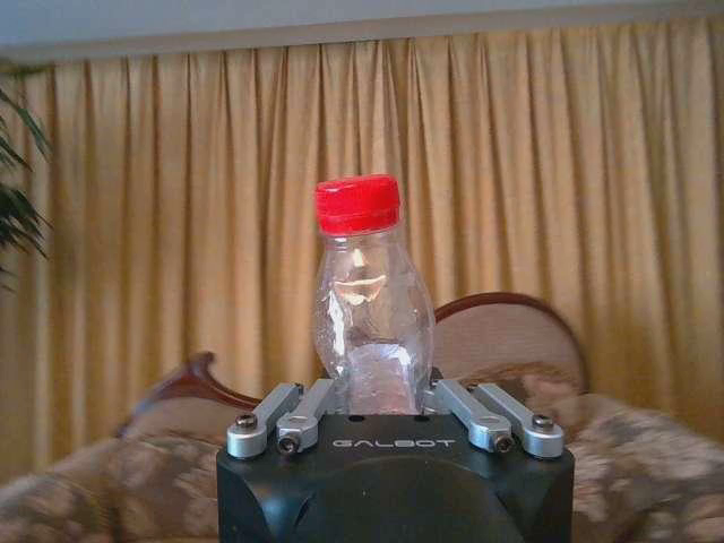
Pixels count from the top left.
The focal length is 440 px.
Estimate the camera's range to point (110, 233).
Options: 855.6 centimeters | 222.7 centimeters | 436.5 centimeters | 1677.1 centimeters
222.7 centimeters
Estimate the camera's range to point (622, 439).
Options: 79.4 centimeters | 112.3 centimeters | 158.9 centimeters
112.3 centimeters
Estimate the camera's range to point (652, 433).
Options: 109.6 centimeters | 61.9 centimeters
109.6 centimeters
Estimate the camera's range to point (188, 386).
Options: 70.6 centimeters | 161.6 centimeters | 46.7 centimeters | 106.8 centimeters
161.6 centimeters
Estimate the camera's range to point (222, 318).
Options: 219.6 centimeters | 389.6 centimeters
219.6 centimeters
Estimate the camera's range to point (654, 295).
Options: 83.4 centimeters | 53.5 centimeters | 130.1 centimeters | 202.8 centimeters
202.8 centimeters
